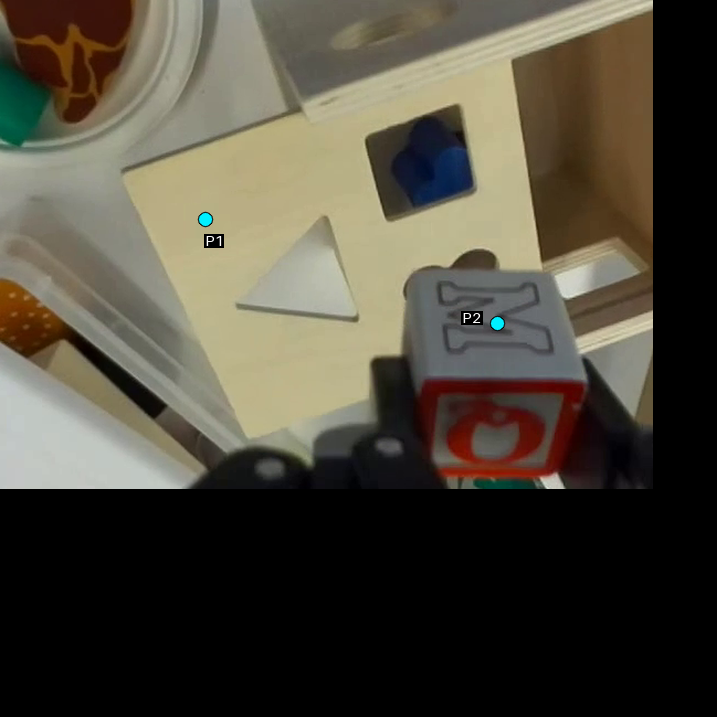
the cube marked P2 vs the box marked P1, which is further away It's the box.
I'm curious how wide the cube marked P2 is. The cube marked P2: about 3.2cm.
